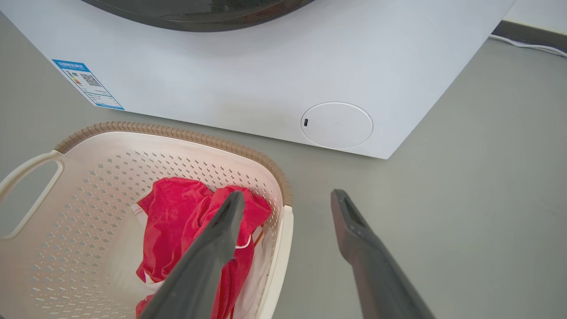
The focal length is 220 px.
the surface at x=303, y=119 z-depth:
34 cm.
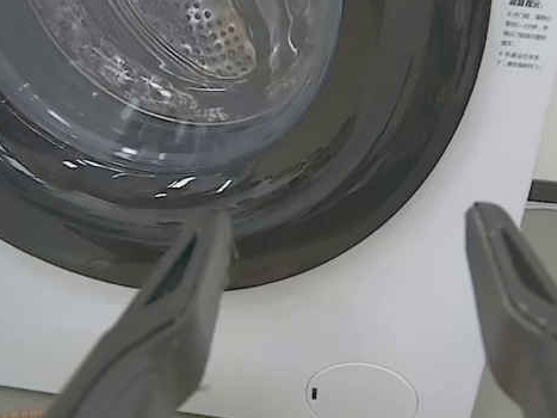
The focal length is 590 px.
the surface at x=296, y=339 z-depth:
56 cm.
